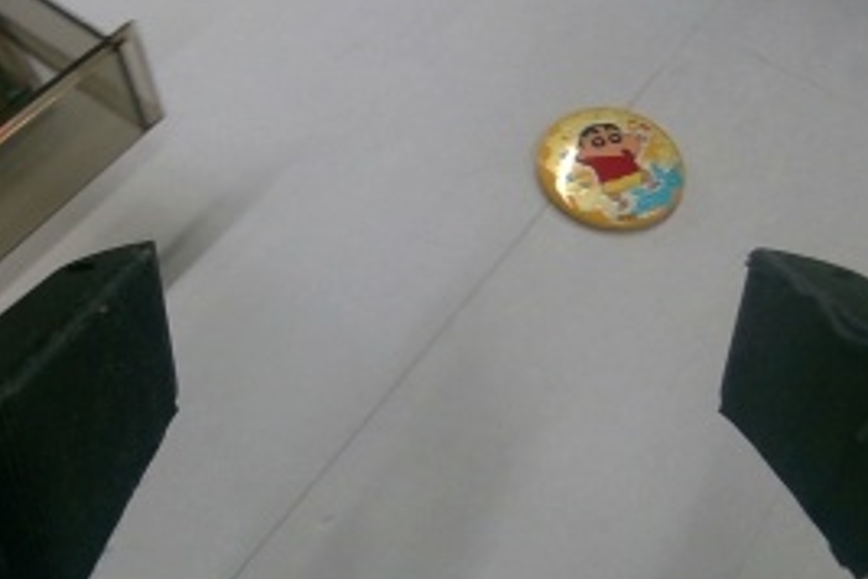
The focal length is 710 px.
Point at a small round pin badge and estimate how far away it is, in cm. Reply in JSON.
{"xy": [612, 170], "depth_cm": 20.9}
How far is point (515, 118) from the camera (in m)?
0.23
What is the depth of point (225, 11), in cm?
24.8
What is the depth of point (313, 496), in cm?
17.2
